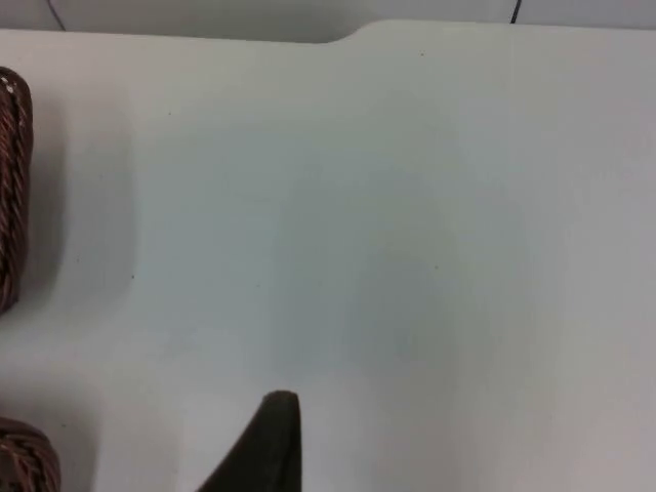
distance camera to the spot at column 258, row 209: 46 cm.
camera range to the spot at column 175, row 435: 40 cm.
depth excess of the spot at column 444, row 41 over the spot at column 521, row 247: 7 cm.
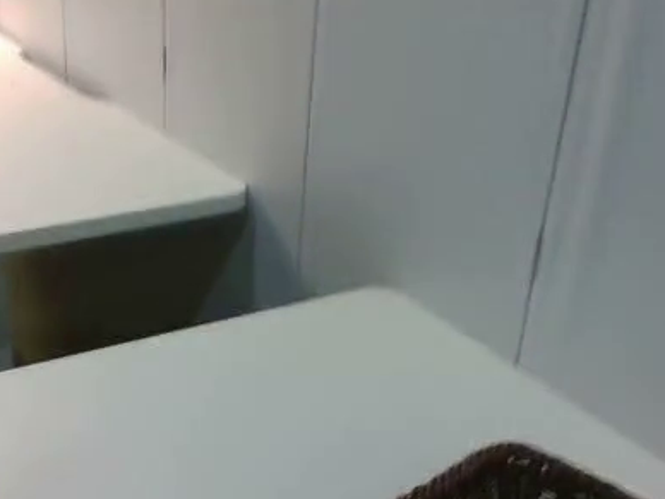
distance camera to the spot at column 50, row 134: 157 cm.
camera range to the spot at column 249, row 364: 101 cm.
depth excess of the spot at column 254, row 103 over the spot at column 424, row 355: 32 cm.
